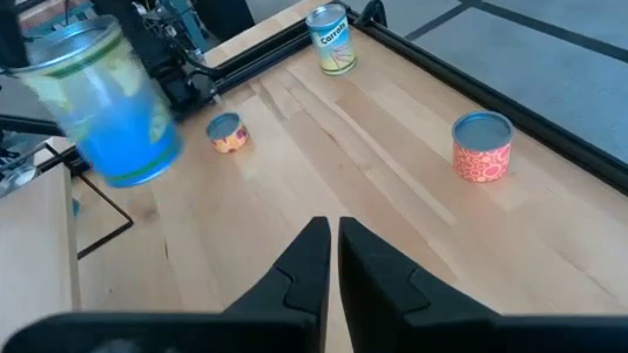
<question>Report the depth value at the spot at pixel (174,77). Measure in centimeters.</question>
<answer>Looks like 68.1 centimeters.</answer>
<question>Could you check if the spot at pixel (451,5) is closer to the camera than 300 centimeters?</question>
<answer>yes</answer>
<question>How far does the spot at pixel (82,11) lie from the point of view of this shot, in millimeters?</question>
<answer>I'd say 1660 millimeters.</answer>
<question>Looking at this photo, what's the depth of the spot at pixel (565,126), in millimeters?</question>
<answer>Its depth is about 1524 millimeters.</answer>
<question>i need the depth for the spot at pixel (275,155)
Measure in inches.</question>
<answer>It's about 23.1 inches away.</answer>
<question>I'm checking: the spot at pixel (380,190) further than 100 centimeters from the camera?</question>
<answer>no</answer>
